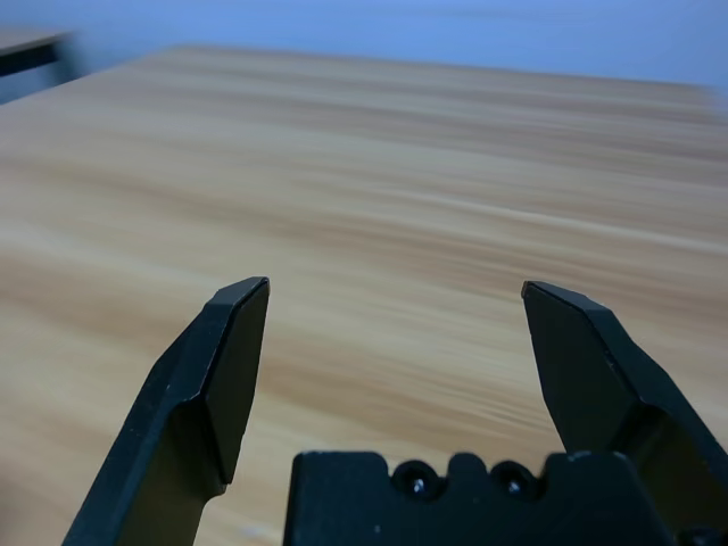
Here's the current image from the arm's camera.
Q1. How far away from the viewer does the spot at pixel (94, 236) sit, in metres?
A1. around 0.453 metres

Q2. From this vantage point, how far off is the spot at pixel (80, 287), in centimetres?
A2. around 39.3 centimetres

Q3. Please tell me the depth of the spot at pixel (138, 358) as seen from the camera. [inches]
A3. around 12.8 inches

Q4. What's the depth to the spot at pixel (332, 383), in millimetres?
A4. around 290 millimetres

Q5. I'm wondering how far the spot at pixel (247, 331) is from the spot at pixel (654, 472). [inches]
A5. around 3.5 inches

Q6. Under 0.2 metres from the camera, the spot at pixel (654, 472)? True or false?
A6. true

